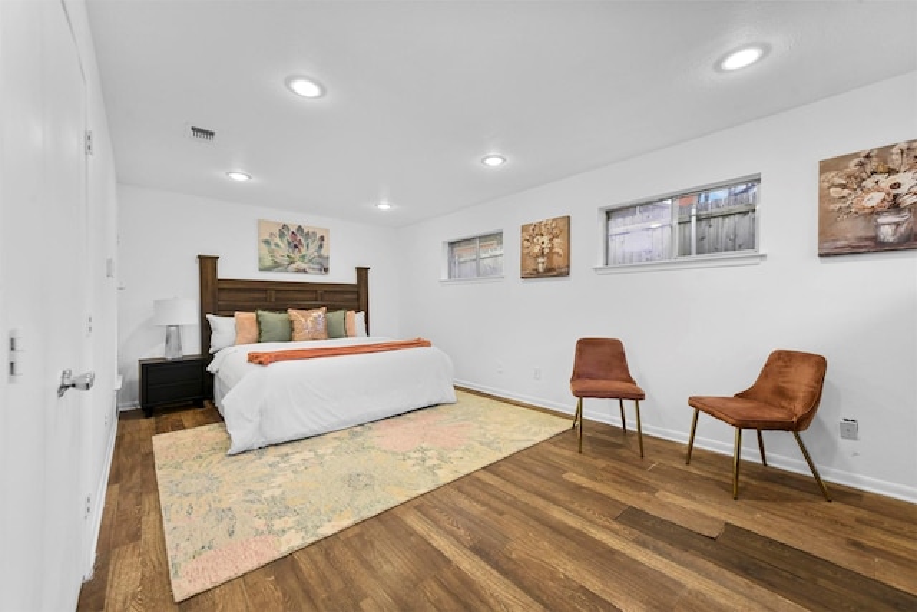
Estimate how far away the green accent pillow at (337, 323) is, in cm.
478.5
